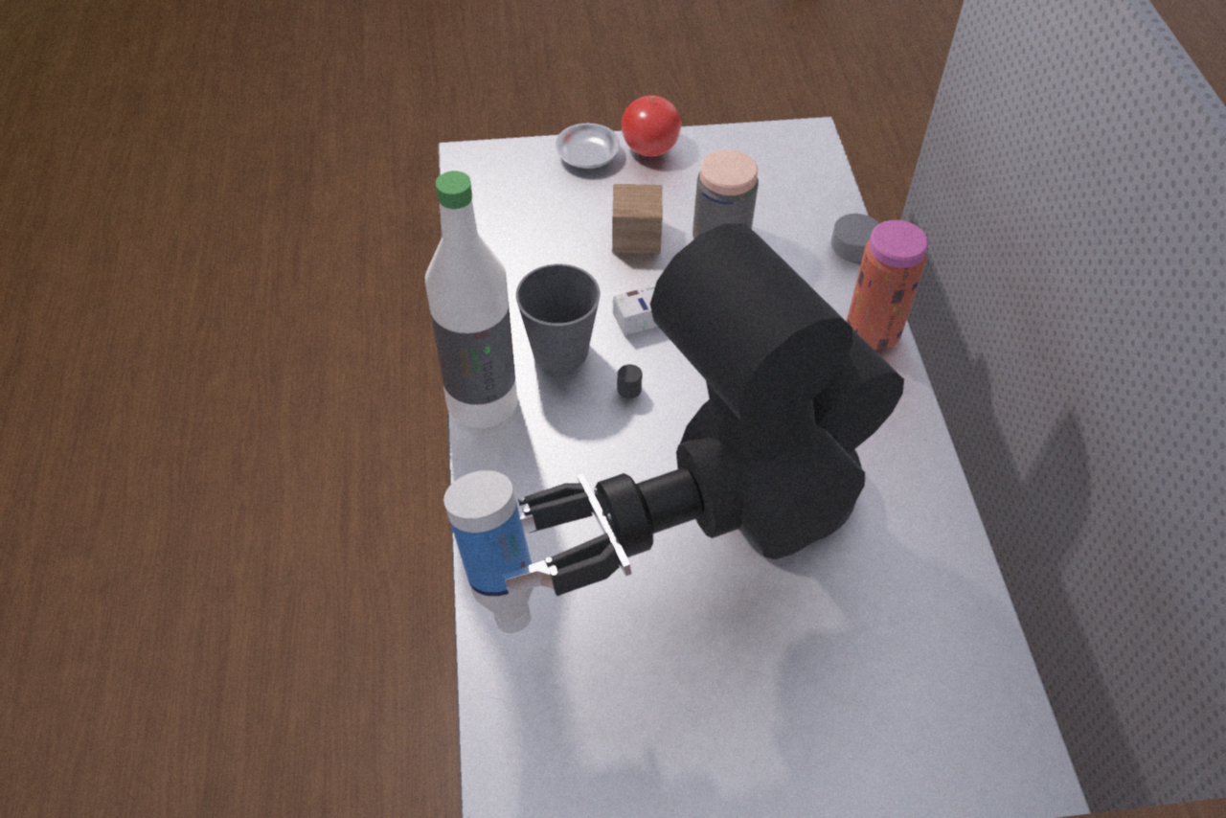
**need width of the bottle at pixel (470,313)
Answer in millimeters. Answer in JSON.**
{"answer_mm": 72}

